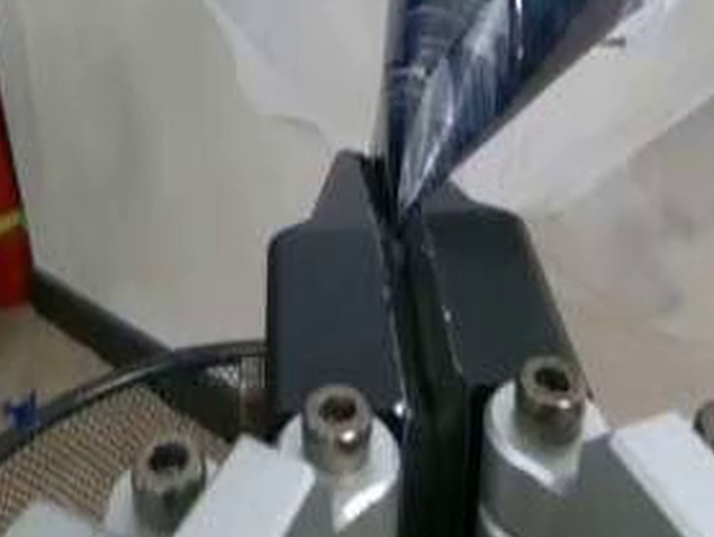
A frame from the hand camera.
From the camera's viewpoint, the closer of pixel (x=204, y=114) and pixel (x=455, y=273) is pixel (x=455, y=273).
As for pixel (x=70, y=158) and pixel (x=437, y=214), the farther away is pixel (x=70, y=158).
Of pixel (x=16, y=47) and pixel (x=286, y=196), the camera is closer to pixel (x=286, y=196).
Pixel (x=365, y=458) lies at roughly 85 millimetres from the camera.
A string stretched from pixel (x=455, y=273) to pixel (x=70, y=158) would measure 833 millimetres.
